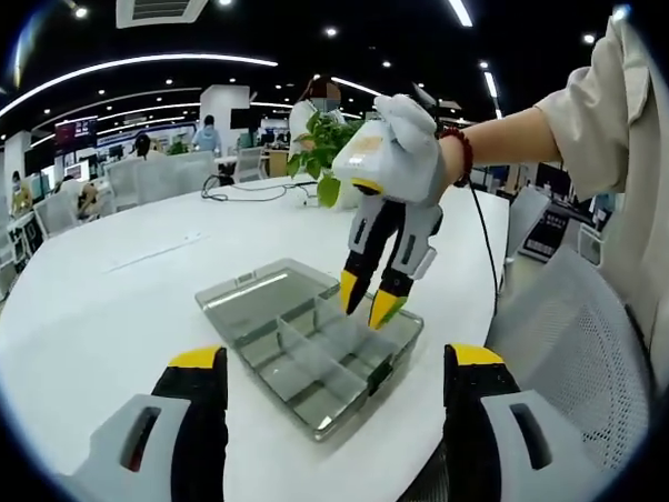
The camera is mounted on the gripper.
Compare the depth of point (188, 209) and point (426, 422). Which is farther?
Point (188, 209)
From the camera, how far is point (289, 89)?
4829 millimeters
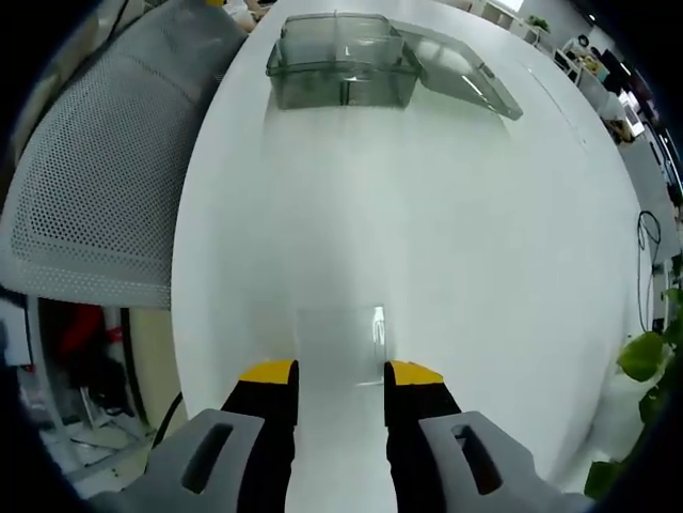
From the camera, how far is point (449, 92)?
129 millimeters
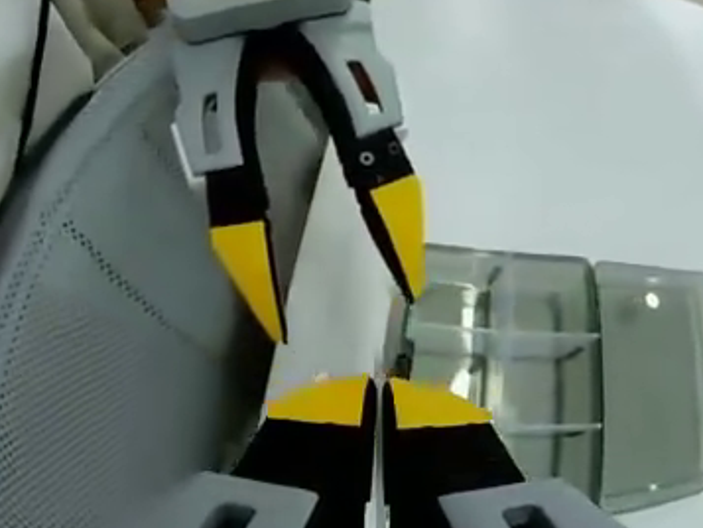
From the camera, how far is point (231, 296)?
301 millimeters
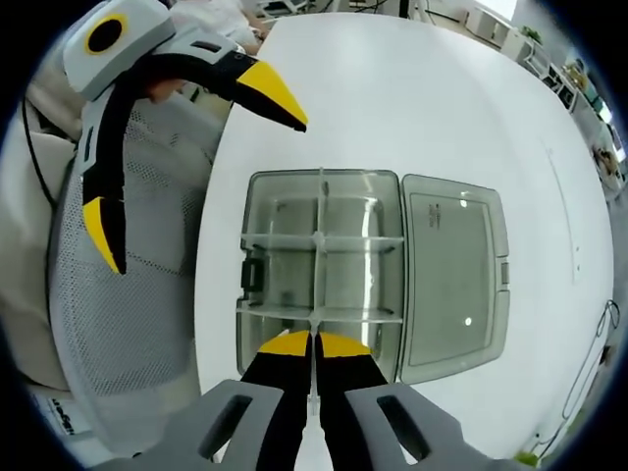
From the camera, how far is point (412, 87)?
215 millimeters
